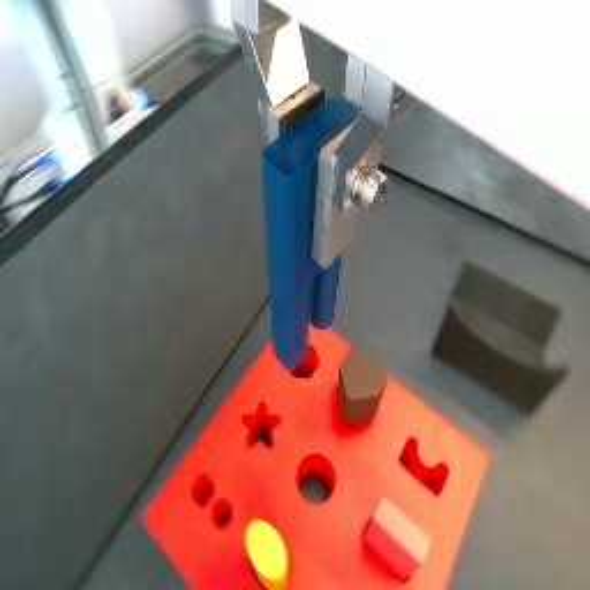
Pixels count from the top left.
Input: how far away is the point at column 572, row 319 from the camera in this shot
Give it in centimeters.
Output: Around 47.0 cm.
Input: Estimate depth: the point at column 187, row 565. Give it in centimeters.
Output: Around 30.3 cm.
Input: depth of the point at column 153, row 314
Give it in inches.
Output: Around 15.6 in.
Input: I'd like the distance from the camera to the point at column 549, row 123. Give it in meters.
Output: Around 0.059 m.
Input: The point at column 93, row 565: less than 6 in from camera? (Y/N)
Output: N.
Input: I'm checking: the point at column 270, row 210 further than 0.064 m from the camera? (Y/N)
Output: Y.
